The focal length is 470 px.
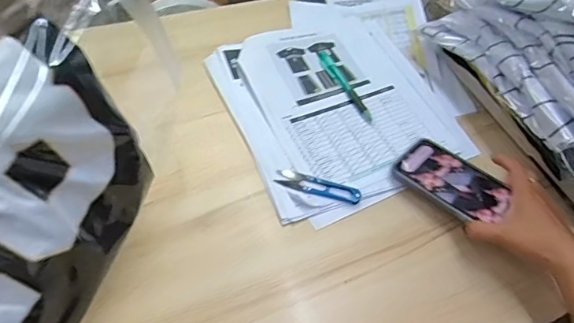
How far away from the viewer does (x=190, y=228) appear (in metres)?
0.510

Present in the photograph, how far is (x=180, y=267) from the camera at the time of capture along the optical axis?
0.477 meters

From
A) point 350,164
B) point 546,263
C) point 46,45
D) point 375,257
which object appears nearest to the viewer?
point 46,45

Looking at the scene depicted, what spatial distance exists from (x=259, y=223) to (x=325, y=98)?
209 mm

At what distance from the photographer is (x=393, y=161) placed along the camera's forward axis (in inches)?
22.25

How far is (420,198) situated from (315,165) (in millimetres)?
137

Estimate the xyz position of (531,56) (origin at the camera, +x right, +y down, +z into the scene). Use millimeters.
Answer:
(294, -126, 551)

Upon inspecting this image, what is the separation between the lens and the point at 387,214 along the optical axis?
55.7 cm

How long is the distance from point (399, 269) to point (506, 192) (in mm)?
159

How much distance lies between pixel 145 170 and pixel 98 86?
0.303ft

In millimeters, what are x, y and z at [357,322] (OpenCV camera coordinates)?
(73, 168, 473)

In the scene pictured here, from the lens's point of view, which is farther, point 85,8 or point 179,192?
point 179,192

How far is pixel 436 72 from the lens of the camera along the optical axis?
0.693 metres

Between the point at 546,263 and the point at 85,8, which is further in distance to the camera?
the point at 546,263

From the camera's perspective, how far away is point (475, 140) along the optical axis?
0.623 metres

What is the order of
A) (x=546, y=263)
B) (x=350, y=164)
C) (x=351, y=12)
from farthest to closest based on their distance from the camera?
(x=351, y=12) > (x=350, y=164) > (x=546, y=263)

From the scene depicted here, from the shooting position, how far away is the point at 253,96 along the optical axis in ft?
2.045

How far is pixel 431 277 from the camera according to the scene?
1.673 feet

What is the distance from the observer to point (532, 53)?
548mm

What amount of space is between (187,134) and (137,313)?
229 mm

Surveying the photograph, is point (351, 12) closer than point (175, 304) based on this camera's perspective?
No

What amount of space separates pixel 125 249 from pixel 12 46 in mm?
215

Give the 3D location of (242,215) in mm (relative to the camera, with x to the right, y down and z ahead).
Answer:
(-50, 62, 530)
